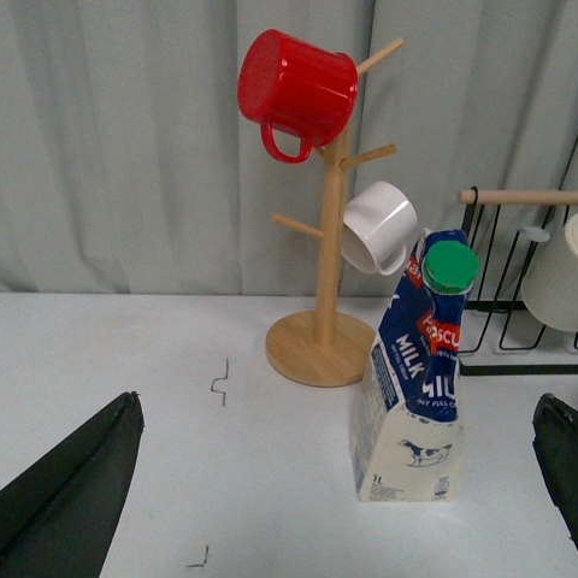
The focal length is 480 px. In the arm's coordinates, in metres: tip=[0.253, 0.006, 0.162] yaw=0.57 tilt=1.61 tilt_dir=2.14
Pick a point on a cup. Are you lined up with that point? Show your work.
Cup: at (298, 87)
Spot straight below the gripper: below the picture
Offset right in the picture ≈ 0.001 m
Offset up in the picture ≈ 0.303 m
Picture right, in the arm's axes = (cos(yaw), sin(yaw)) = (cos(0.57), sin(0.57)) = (0.842, 0.540)
Picture up, in the arm's axes = (-sin(yaw), cos(yaw)) = (-0.540, 0.842)
Move = offset right * picture right + offset up * picture up = 0.001 * (0.842, 0.540) + 0.303 * (-0.540, 0.842) = (-0.163, 0.256) m
Target = tip + move = (0.253, 0.006) + (-0.163, 0.256) = (0.090, 0.262) m
Distance to move = sqrt((-0.163)^2 + 0.256^2) = 0.303 m
Lined up (within 0.02 m)? 0.303 >= 0.02, so no
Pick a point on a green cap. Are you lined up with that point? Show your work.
Green cap: at (452, 264)
Spot straight below the gripper: below the picture
Offset right in the picture ≈ 0.093 m
Offset up in the picture ≈ 0.178 m
Picture right, in the arm's axes = (cos(yaw), sin(yaw)) = (cos(0.57), sin(0.57)) = (0.842, 0.540)
Picture up, in the arm's axes = (-sin(yaw), cos(yaw)) = (-0.540, 0.842)
Move = offset right * picture right + offset up * picture up = 0.093 * (0.842, 0.540) + 0.178 * (-0.540, 0.842) = (-0.018, 0.200) m
Target = tip + move = (0.253, 0.006) + (-0.018, 0.200) = (0.235, 0.206) m
Distance to move = sqrt((-0.018)^2 + 0.200^2) = 0.201 m
Lined up (within 0.02 m)? 0.201 >= 0.02, so no
